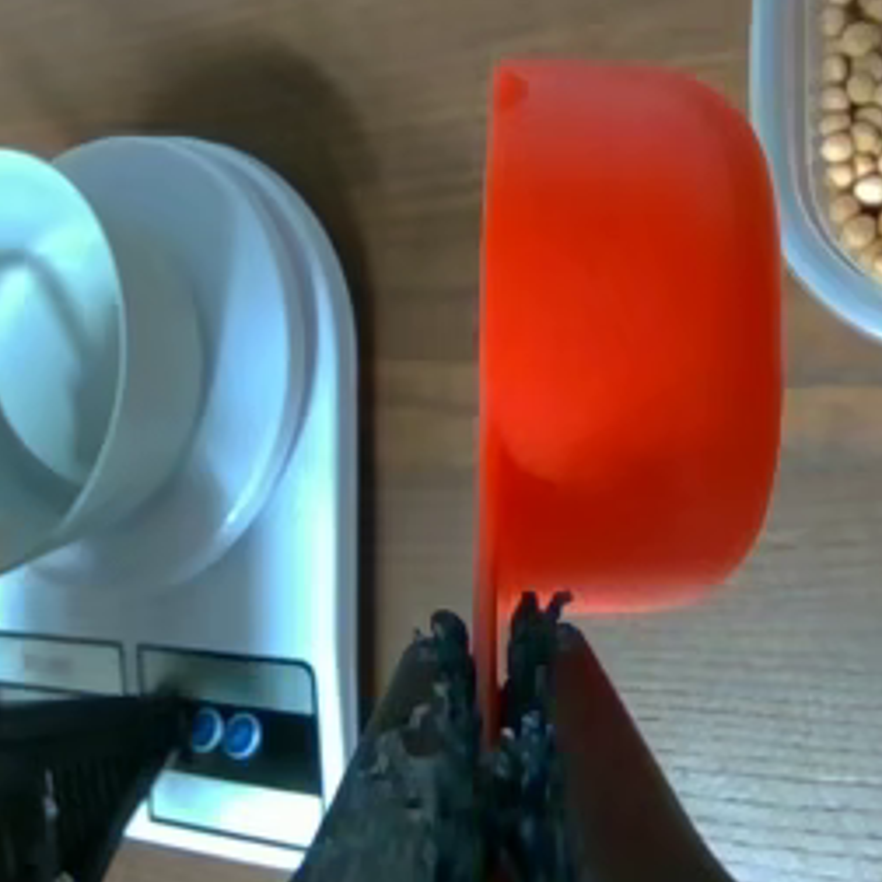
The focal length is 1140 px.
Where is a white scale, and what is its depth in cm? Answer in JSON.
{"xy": [197, 603], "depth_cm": 34.2}
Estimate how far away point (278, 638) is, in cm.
32.8
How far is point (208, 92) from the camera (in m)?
0.39
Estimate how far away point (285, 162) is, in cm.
37.3
